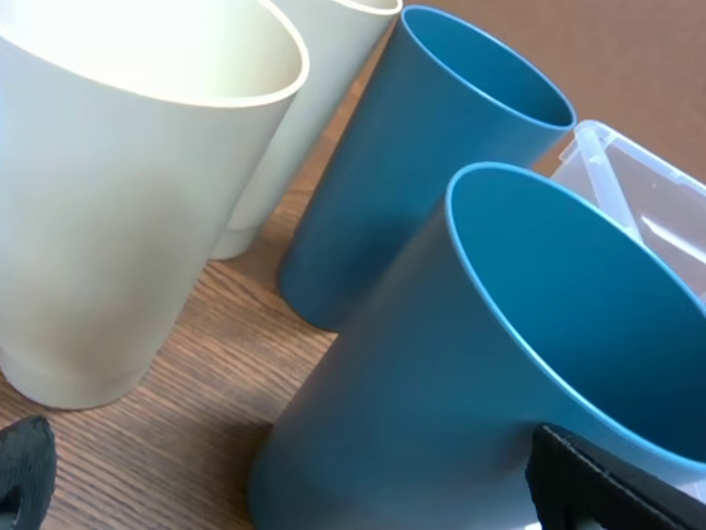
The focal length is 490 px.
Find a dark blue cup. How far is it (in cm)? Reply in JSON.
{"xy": [461, 106], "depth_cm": 18.9}
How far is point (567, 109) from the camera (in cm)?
21.9
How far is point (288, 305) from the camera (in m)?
0.30
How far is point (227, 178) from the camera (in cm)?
12.6
